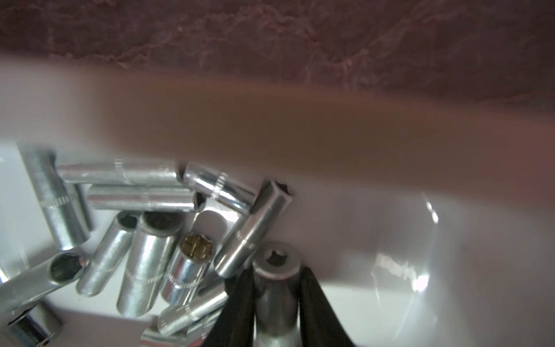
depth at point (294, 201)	8.7 cm
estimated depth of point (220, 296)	9.0 cm
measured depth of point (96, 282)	9.5 cm
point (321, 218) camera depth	8.9 cm
